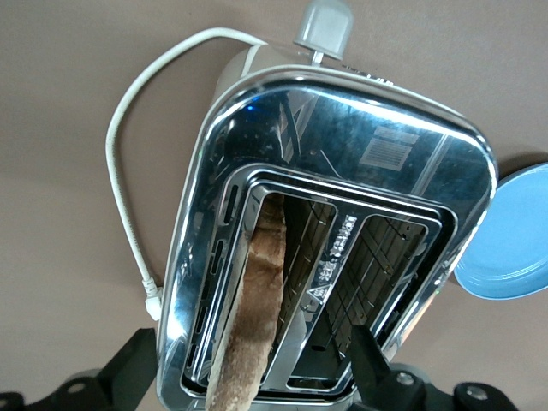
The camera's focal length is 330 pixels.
Judging by eye, the point at (506, 214) is 40 centimetres from the camera.
Weighing the point at (316, 30) against the point at (345, 159) for camera distance, the nearer is the point at (345, 159).
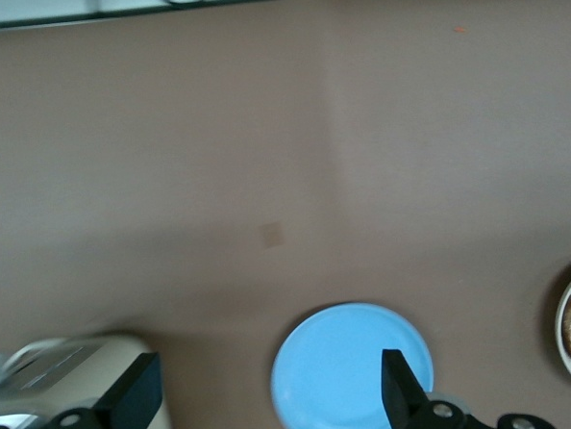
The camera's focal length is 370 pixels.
Judging by eye, the point at (141, 202) is 47 centimetres from the camera.
Weighing the point at (210, 164) against the point at (58, 382) for camera distance, the nearer is the point at (58, 382).
